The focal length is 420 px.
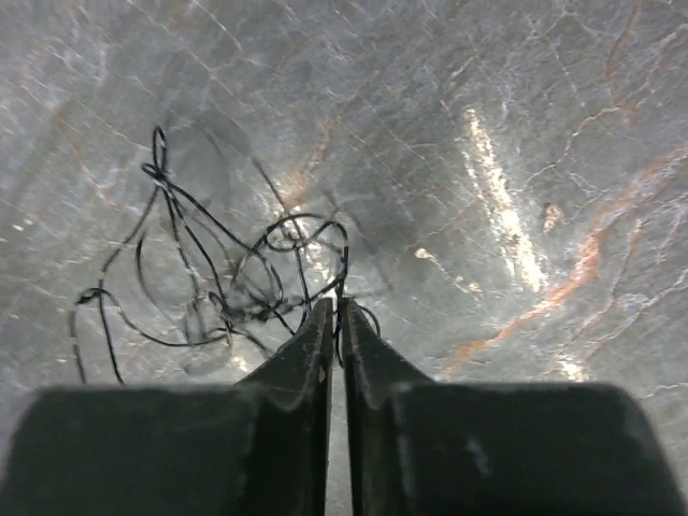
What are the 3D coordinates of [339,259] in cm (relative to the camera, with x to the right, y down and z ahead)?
(-0.1, 0.0, 17.2)

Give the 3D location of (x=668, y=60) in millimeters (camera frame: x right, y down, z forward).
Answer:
(99, -60, 126)

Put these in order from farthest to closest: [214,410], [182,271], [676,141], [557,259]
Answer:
1. [182,271]
2. [557,259]
3. [676,141]
4. [214,410]

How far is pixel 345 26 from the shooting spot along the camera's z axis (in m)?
0.136

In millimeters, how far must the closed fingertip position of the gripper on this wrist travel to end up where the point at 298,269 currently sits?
35

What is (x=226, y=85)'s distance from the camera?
0.494 feet

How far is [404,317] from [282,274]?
0.181 ft

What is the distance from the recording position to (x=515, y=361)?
179 mm

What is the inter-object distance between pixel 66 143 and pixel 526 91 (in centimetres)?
17.7

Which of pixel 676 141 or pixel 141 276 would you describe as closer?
pixel 676 141

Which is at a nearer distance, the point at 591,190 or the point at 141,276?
the point at 591,190

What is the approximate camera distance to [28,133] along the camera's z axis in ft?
0.563

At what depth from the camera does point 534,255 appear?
0.158m

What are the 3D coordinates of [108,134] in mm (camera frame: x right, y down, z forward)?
(-93, -49, 166)

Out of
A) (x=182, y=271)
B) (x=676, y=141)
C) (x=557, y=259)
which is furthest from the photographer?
(x=182, y=271)

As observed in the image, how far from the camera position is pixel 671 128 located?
13.3 cm

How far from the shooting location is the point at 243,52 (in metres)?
0.145

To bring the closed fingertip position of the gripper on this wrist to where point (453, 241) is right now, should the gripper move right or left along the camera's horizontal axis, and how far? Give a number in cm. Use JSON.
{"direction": "right", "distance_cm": 4.5}

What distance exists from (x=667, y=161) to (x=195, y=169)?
168 millimetres

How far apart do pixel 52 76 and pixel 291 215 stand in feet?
0.348

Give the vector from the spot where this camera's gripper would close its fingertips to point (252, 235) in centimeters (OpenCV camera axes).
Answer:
(-3.5, -2.8, 2.5)

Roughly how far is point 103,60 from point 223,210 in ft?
0.226

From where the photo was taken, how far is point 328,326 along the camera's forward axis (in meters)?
0.117

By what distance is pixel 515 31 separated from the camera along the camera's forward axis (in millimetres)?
129

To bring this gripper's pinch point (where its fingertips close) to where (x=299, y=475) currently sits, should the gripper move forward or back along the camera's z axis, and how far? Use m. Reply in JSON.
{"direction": "back", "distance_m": 0.093}

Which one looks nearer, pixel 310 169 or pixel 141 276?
pixel 310 169

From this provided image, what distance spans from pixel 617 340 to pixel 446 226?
0.277ft
